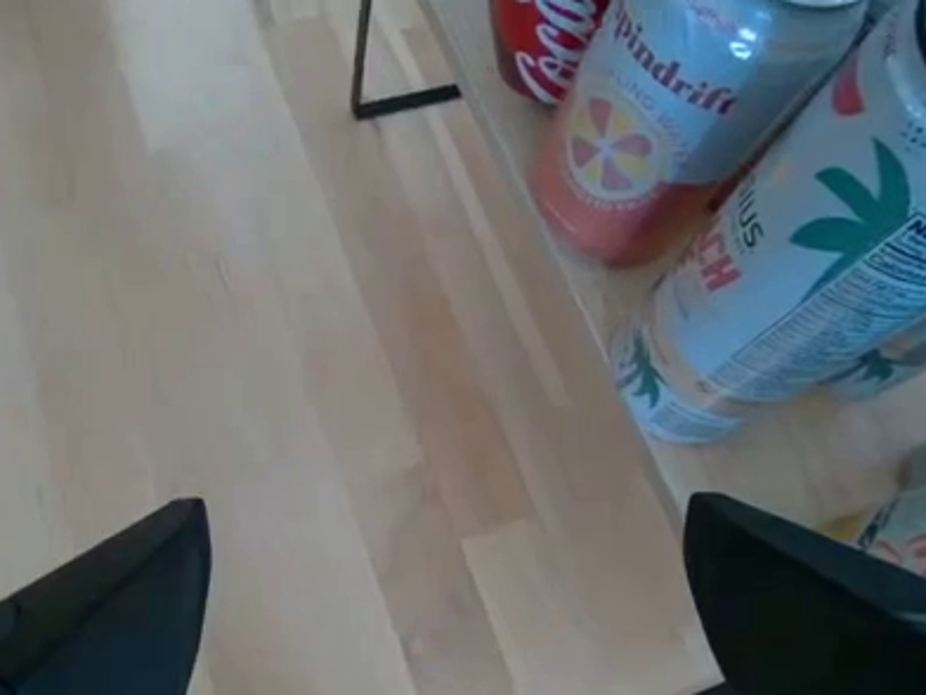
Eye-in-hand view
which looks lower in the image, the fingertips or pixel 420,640 Pixel 420,640 is lower in the image.
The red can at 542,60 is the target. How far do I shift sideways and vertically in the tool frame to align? The sideways and vertical offset from the gripper's axis to the red can at 542,60 is 5.2 cm to the right and 8.0 cm up.
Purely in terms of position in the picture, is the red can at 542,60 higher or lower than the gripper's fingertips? In the picture, the red can at 542,60 appears higher than the gripper's fingertips.
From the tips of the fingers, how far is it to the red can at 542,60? The red can at 542,60 lies roughly 24.2 cm from the fingertips.
